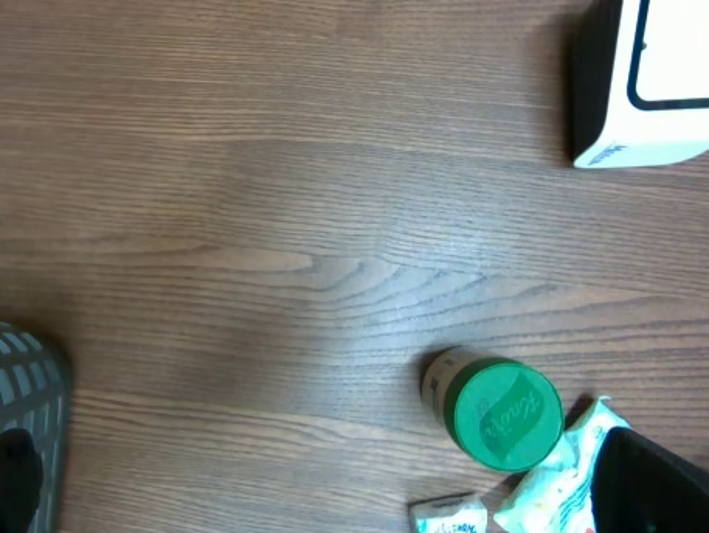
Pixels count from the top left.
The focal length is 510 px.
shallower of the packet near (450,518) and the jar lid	jar lid
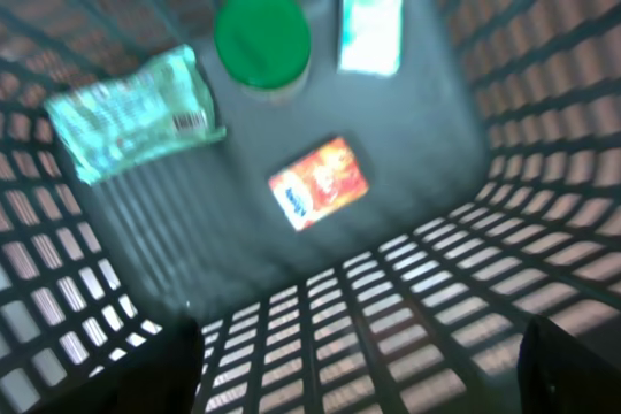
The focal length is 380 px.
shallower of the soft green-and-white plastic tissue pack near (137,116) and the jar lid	jar lid
